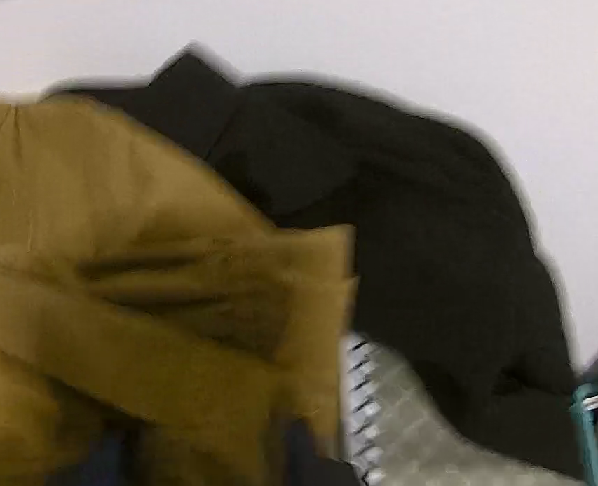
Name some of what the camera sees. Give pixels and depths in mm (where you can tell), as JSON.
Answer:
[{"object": "black garment", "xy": [411, 205]}, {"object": "patterned grey cloth", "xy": [432, 458], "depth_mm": 176}]

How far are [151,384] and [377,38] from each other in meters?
0.25

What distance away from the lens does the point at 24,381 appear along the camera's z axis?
0.11 metres

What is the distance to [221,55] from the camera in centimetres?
26.5

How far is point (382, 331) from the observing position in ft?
0.66

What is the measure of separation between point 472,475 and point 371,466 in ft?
0.17

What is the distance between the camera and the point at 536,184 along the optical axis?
333mm

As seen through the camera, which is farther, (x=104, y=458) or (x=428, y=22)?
(x=428, y=22)

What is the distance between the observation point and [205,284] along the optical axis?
140 mm

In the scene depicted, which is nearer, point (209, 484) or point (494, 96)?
point (209, 484)

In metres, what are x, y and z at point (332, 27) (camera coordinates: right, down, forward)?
(0.029, -0.140, 0.258)

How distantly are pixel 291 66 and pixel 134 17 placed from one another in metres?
0.11

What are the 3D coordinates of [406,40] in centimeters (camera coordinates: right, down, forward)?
(7.8, -13.6, 26.4)

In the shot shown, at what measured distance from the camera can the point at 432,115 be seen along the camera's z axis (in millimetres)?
297

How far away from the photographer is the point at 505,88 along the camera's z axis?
0.28 m

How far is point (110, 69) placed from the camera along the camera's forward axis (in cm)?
26.1

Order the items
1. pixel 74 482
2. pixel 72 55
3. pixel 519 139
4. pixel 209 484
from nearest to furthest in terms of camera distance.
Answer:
pixel 74 482, pixel 209 484, pixel 72 55, pixel 519 139

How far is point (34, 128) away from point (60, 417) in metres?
0.14
